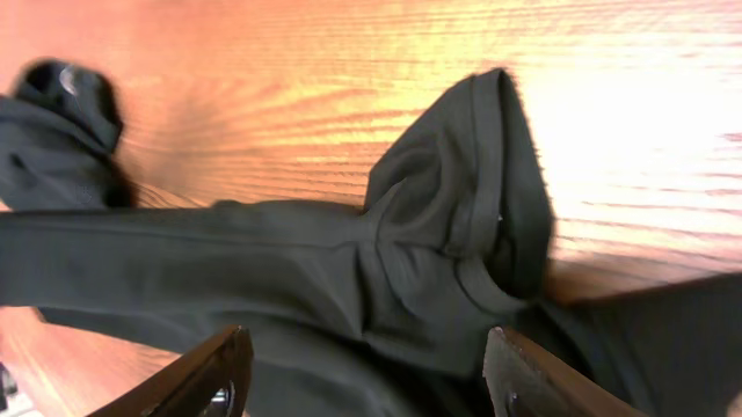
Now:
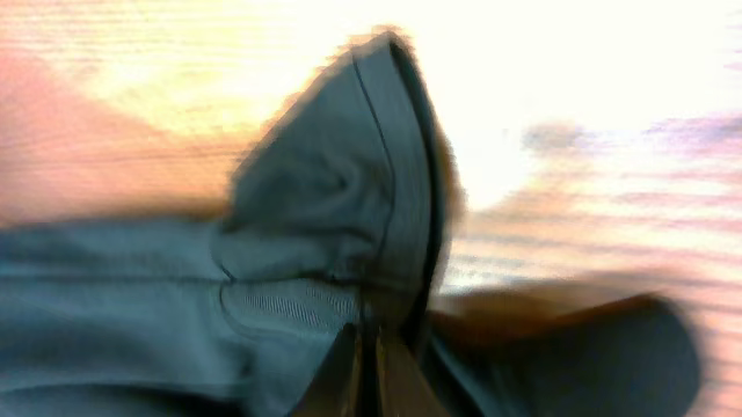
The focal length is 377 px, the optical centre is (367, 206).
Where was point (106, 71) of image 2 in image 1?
[288, 91]
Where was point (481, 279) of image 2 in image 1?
[581, 256]
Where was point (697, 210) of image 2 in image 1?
out of view
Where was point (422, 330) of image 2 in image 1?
[530, 297]
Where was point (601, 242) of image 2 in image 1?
[687, 228]
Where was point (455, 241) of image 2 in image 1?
[560, 224]
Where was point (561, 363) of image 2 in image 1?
[650, 328]
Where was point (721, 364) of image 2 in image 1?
out of view
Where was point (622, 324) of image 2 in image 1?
[707, 297]
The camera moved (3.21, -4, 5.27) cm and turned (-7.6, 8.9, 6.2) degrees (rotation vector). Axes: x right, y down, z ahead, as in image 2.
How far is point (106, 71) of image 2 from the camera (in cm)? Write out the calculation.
In image 1: (288, 91)
Lens distortion: small
Corrected for the turn = (288, 91) rotated by (7.6, -8.9, -6.2) degrees = (202, 40)
Disparity in x = 202 − 106 = 96 px
Pixels from centre = 202 − 367 = -165 px
Depth = (focal length × move right − pixels from centre × move ahead) ÷ disparity = (377 × 3.21 − (-165) × 5.27) ÷ 96 = (1210.17 − (-869.55)) ÷ 96 = 2079.72 ÷ 96 = 21.7 cm
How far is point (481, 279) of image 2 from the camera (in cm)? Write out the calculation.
In image 1: (581, 256)
Lens distortion: small
Corrected for the turn = (581, 256) rotated by (7.6, -8.9, -6.2) degrees = (510, 185)
Disparity in y = 185 − 279 = -94 px
Pixels from centre = 185 − 206 = -21 px
Depth = (focal length × move down − pixels from centre × move ahead) ÷ disparity = (377 × (-4) − (-21) × 5.27) ÷ (-94) = (-1508 − (-110.67)) ÷ (-94) = -1397.33 ÷ (-94) = 14.9 cm
